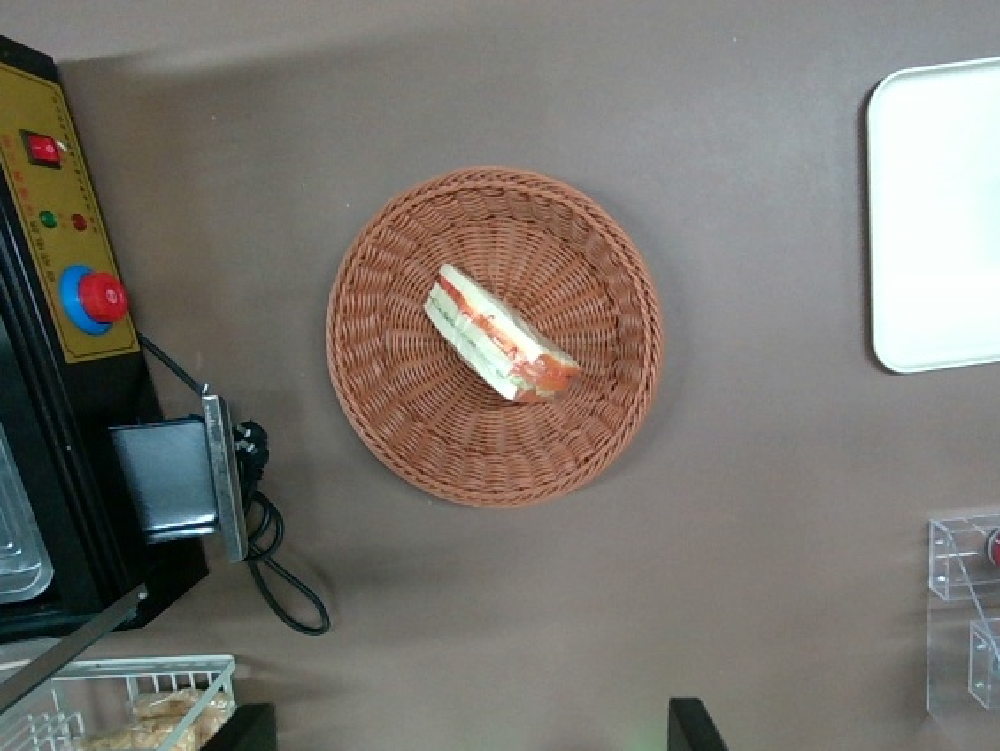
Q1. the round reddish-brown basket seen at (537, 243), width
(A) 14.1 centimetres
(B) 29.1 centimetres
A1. B

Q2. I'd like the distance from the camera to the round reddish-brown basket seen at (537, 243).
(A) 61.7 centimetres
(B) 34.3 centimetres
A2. A

